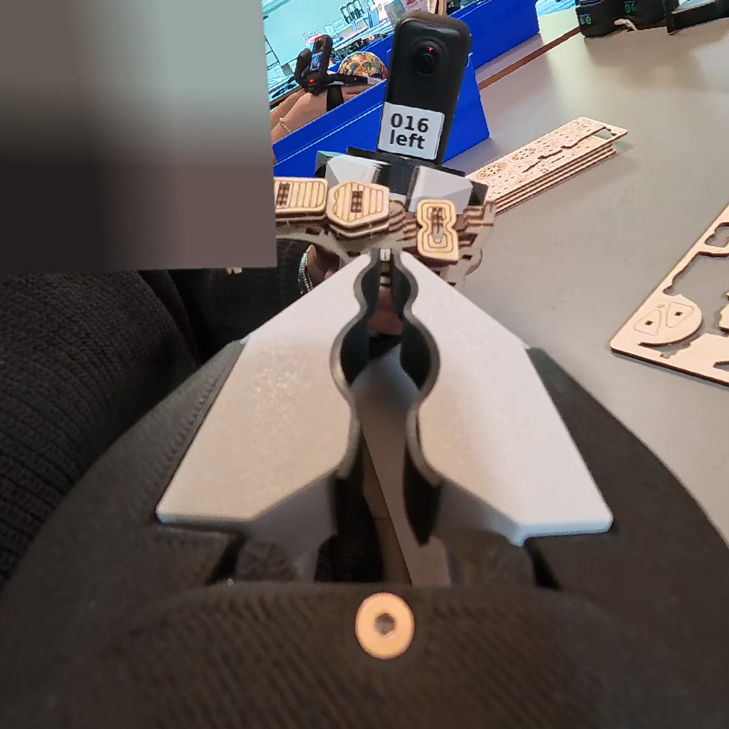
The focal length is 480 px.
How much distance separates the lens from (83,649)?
58 millimetres

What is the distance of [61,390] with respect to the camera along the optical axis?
0.712 ft

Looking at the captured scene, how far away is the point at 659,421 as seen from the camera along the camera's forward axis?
20.6cm

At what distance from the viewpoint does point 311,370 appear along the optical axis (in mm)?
90

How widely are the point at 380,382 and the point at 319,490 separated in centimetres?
25.2

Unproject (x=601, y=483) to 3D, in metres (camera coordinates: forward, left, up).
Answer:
(0.070, -0.034, -0.016)

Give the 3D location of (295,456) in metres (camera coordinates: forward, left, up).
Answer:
(0.076, 0.010, -0.013)

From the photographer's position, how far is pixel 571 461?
0.240 ft

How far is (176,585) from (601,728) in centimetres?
4.7

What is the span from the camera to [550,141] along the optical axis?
44.7 centimetres

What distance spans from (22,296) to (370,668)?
9.19 inches

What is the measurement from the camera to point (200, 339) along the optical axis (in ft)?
1.261

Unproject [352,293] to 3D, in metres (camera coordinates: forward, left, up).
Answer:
(0.109, 0.002, 0.018)

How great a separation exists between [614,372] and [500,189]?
25.1 centimetres

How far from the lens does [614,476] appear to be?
0.071 meters

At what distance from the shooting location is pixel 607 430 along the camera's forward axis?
0.077 metres

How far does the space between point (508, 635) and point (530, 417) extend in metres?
0.035
